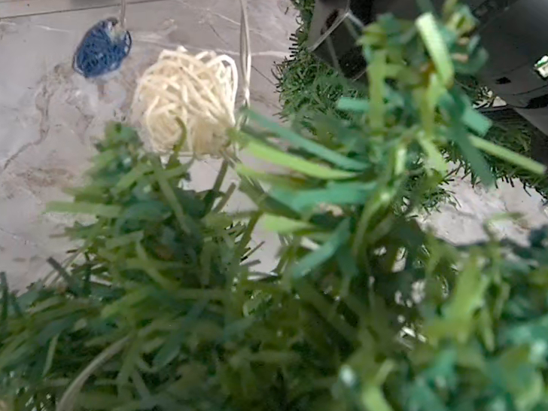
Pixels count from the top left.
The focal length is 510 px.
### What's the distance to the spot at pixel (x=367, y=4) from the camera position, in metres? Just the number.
0.145

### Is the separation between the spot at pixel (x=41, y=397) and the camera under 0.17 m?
yes

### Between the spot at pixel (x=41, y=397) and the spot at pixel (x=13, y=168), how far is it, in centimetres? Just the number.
36.2

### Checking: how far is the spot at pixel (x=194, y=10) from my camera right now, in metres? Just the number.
0.583

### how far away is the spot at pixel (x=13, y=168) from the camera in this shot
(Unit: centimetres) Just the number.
43.3

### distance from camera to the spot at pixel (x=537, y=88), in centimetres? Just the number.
15.7

